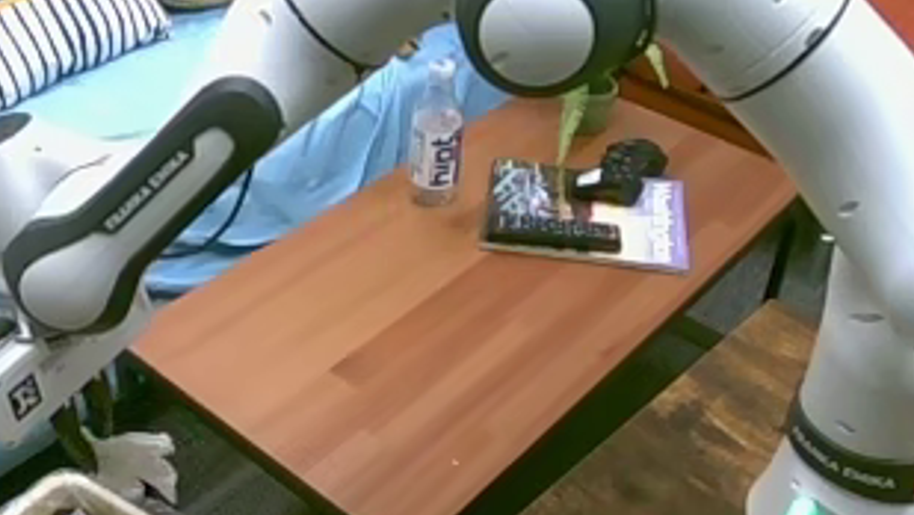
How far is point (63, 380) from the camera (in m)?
1.025
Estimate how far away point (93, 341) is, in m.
1.050
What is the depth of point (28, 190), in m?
0.928
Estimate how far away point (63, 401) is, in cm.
103.9
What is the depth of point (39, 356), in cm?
99.7
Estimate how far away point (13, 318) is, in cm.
97.7
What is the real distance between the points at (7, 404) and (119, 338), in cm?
13.5
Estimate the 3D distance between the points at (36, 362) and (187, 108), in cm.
31.5
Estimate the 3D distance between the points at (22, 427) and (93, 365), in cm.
8.9
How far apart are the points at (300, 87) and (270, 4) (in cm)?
5.9
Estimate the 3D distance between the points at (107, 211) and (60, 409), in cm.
28.7
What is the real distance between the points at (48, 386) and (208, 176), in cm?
30.7
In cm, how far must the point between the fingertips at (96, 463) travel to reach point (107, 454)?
1.7
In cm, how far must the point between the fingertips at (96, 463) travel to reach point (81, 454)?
3.0
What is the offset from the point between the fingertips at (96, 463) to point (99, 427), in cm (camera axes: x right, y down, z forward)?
0.7, -3.7, -2.1
